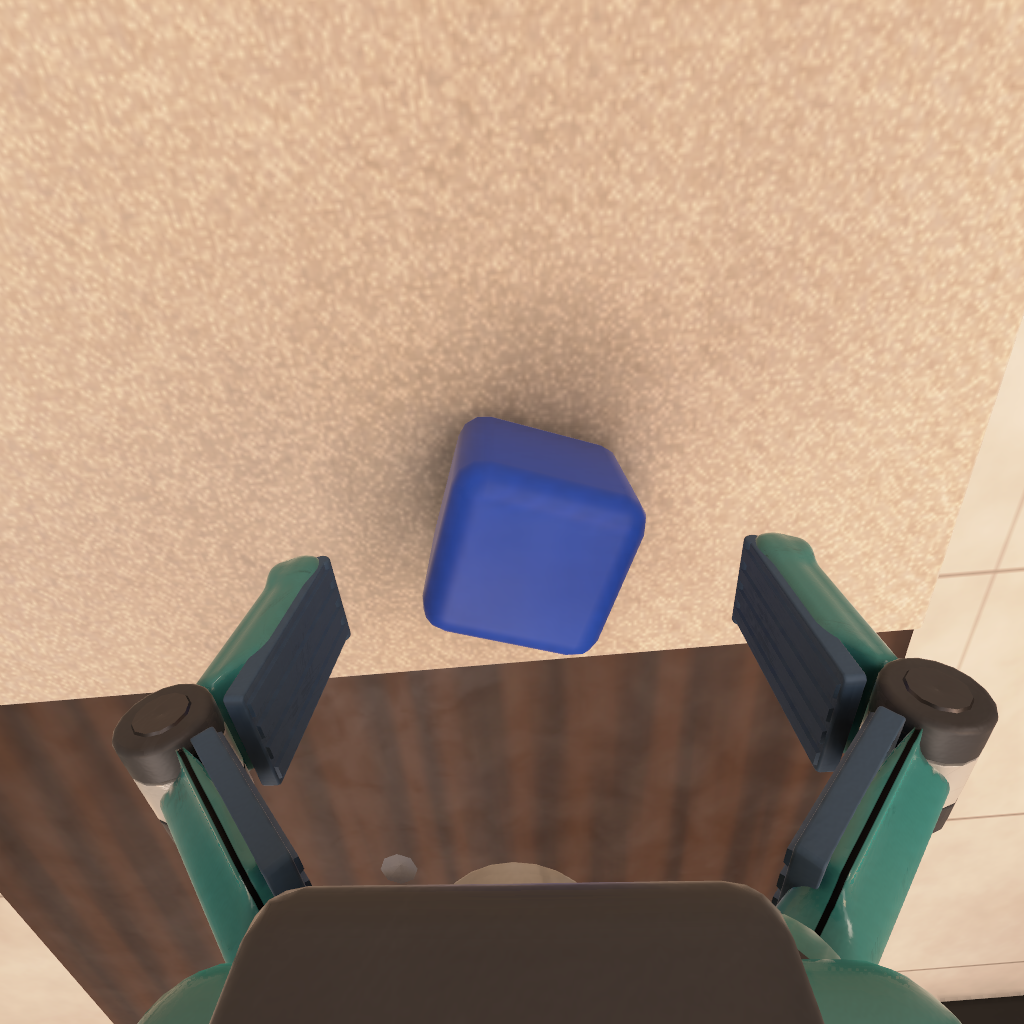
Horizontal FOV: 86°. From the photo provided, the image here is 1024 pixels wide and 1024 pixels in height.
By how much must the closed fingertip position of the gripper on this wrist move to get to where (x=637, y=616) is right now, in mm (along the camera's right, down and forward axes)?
(41, 21, 70)

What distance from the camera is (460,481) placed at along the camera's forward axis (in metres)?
0.128

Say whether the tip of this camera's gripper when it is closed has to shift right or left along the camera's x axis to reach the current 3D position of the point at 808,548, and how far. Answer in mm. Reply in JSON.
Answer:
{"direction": "right", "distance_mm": 58}

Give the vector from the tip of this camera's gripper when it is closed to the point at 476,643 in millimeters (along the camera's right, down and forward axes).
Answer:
(-19, 32, 73)

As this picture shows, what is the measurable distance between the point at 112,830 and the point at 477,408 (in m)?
0.413

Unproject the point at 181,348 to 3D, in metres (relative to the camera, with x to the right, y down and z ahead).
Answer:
(-0.094, -0.046, 0.156)

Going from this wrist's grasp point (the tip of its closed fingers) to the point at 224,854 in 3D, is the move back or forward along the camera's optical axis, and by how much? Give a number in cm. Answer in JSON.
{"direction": "back", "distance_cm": 6.2}

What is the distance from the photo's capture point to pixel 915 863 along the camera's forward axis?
0.237 ft

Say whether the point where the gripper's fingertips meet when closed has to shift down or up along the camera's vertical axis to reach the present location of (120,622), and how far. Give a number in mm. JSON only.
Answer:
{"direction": "down", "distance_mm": 22}

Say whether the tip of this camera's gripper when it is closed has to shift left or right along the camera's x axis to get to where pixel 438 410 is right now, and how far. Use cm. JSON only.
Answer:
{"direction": "left", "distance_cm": 2.8}

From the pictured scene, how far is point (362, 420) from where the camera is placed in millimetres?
168

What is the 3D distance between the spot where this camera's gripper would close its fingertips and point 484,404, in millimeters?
61

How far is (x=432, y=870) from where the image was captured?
40.4 centimetres

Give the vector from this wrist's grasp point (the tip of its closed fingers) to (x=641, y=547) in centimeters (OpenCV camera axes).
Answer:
(3.9, -0.6, 5.6)

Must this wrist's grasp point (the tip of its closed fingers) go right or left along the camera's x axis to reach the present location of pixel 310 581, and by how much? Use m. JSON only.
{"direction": "left", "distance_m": 0.050}

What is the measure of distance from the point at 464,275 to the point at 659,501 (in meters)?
0.093

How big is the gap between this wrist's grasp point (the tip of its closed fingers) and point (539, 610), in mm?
9

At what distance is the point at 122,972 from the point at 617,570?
0.594m

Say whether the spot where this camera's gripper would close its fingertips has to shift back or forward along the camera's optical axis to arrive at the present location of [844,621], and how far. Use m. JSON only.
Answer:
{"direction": "back", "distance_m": 0.037}

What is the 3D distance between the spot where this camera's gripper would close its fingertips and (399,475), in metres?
0.066
